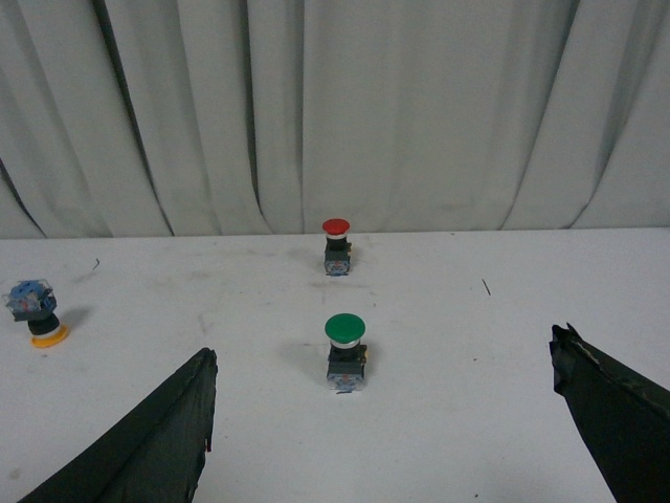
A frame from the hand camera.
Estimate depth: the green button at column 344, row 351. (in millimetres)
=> It's about 393 mm away.
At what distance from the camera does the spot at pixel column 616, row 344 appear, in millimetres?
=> The spot at pixel column 616, row 344 sits about 468 mm away.
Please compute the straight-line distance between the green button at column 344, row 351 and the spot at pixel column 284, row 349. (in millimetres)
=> Looks like 108 mm.
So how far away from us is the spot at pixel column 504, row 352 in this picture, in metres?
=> I'd say 0.462 m.
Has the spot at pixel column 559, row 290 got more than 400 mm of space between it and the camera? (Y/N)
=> Y.
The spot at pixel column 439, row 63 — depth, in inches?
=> 21.4 in, roughly.
